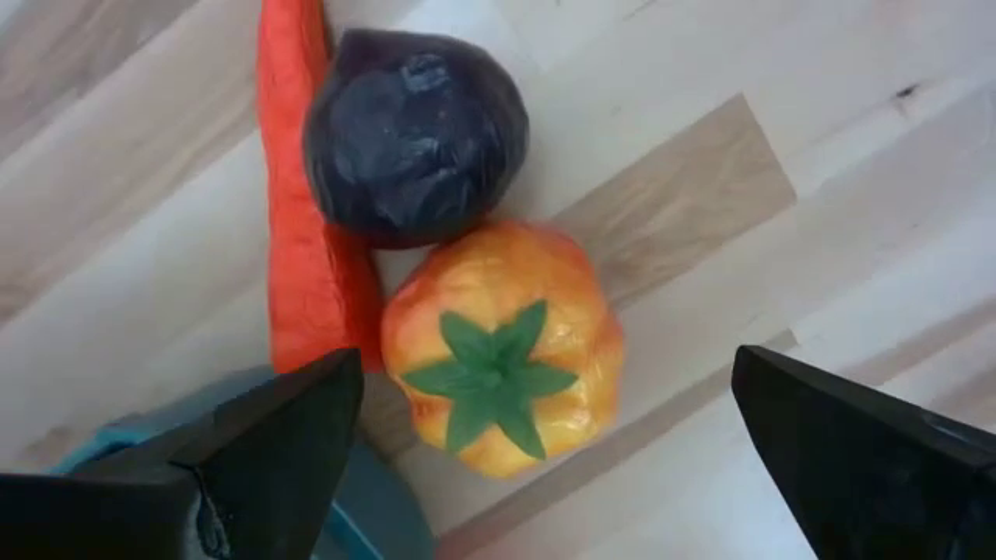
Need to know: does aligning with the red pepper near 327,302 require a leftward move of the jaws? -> yes
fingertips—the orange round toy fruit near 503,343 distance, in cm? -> 2.9 cm
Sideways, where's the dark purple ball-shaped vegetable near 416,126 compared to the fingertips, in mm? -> left: 32 mm
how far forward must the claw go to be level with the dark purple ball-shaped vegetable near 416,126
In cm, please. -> 3.4 cm
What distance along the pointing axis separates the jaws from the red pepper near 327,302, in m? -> 0.057 m
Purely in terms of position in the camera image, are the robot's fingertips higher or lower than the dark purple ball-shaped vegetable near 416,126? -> lower
